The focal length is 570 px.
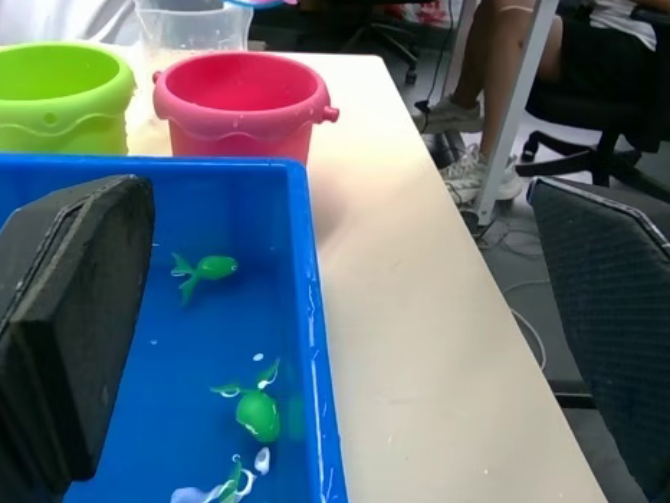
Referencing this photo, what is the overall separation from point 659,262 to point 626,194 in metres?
0.02

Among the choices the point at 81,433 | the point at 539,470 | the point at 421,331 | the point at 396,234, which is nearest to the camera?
the point at 81,433

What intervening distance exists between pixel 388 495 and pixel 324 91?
0.24 m

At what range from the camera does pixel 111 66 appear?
0.37 meters

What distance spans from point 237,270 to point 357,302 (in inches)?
2.81

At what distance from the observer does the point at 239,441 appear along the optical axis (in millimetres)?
238

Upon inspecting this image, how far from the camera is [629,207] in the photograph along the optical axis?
7.7 cm

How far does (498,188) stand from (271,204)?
131.5cm

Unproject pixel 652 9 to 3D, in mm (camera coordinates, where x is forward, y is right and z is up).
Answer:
(1211, 680, 520)

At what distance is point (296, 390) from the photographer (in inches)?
8.03

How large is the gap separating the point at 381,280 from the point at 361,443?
0.12 m

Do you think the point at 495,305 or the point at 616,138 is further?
the point at 616,138

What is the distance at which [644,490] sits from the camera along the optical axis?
0.244 feet

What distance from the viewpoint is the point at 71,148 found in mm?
323

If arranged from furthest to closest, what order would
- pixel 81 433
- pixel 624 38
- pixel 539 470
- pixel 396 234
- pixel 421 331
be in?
pixel 624 38 > pixel 396 234 > pixel 421 331 > pixel 539 470 > pixel 81 433

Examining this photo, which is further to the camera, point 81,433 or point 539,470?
point 539,470

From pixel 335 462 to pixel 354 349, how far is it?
126mm

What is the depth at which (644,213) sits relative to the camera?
0.07 meters

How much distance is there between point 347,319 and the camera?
31.8 cm

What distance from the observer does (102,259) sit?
0.07 meters

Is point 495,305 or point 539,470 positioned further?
point 495,305

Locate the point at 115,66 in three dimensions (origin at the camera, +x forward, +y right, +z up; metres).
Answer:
(0.363, -0.148, 0.124)

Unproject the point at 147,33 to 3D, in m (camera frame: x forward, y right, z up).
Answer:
(0.432, -0.151, 0.174)
